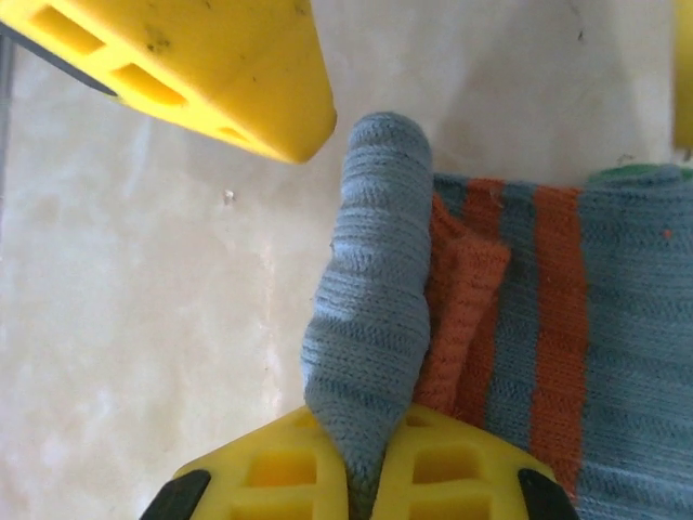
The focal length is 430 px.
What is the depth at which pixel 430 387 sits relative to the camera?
0.089 metres

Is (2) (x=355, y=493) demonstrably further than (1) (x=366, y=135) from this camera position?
No

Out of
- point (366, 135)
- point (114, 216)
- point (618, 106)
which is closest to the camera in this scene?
point (366, 135)

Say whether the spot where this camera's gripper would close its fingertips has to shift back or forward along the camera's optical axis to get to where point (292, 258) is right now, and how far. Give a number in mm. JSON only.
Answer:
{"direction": "forward", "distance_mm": 26}

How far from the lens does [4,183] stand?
5.93 inches

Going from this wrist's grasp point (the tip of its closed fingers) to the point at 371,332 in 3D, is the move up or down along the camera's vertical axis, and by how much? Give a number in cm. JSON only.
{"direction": "up", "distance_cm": 2.4}

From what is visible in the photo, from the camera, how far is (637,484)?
85 mm

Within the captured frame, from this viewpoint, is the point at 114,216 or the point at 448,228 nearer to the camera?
the point at 448,228

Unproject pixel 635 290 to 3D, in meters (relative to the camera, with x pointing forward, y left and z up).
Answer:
(0.091, -0.062, -0.006)

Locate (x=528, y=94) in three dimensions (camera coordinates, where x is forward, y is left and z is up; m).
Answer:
(0.112, -0.048, 0.045)

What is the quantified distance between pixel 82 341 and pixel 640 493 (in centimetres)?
15.0

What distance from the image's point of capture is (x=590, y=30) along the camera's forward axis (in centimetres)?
11.1

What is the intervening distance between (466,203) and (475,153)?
0.058ft

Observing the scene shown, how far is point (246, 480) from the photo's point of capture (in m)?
0.064

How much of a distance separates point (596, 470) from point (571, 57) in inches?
3.96

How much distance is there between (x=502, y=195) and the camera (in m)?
0.102

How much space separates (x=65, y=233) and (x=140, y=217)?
0.095 feet

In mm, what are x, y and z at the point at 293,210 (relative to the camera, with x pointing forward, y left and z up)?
(122, 15, 15)

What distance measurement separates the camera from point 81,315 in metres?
0.132

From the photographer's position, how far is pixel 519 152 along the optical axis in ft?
0.361

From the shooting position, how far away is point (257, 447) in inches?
2.79

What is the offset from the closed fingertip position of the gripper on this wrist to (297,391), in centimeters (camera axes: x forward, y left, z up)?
(1.9, 1.4, 0.2)

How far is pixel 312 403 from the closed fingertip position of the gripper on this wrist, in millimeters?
24

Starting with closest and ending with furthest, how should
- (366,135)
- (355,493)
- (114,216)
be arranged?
(355,493)
(366,135)
(114,216)

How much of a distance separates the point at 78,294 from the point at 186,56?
0.105m

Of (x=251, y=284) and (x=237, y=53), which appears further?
(x=251, y=284)

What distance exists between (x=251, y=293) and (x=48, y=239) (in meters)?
0.078
